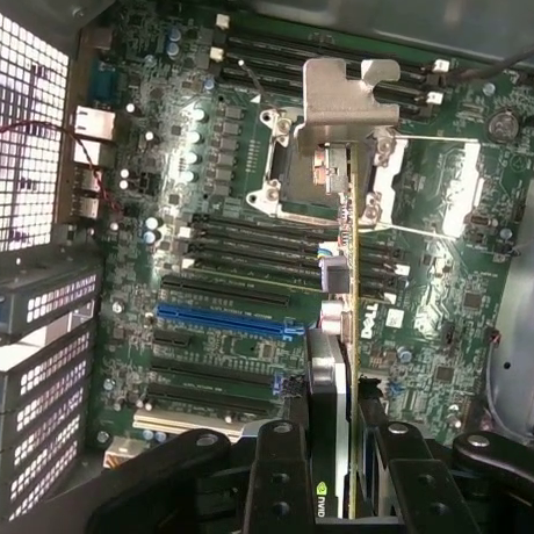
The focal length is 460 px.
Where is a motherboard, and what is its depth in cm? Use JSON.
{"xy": [218, 231], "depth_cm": 31.5}
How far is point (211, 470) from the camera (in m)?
0.095
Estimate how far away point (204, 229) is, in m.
0.313
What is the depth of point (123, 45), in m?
0.301
